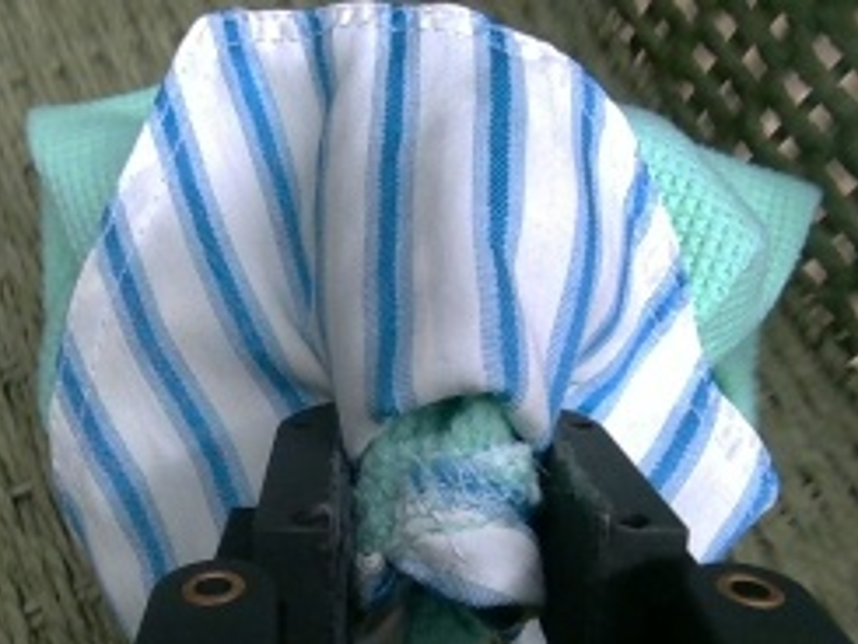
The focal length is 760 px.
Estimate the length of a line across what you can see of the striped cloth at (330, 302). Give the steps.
Actual size: about 8.5 cm
Endpoints: (64, 336), (676, 259)
Size in pixels = sqrt((676 - 64)^2 + (336 - 259)^2) = 617 px
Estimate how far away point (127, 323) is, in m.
0.105
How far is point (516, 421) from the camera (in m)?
0.089
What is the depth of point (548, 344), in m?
0.092
